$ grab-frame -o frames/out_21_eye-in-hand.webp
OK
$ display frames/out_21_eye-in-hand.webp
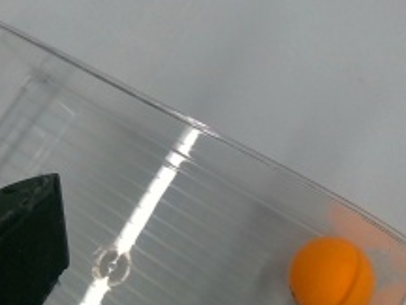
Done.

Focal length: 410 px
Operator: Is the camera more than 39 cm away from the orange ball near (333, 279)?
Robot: Nope
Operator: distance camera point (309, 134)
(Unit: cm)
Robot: That's 24.4 cm.
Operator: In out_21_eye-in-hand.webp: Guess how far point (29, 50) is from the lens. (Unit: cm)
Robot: Maybe 29.9 cm.
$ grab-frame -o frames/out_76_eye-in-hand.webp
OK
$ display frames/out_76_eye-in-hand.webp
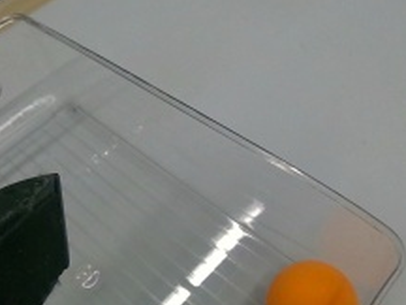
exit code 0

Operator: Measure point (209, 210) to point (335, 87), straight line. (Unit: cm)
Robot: approx 13.1 cm
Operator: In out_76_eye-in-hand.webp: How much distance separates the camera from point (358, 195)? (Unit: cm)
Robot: Around 23.7 cm.
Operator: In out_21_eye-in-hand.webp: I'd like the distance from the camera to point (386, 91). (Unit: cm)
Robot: Close to 24.2 cm.
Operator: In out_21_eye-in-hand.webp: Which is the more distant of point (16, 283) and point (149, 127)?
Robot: Point (149, 127) is farther.
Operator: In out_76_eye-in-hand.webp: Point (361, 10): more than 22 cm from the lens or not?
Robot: Yep
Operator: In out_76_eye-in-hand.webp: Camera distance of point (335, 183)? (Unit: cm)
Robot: I'd estimate 24.4 cm.
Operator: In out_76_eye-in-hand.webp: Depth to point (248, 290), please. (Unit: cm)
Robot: 21.1 cm.
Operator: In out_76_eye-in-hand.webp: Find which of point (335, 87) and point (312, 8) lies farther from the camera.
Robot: Point (312, 8) lies farther out.
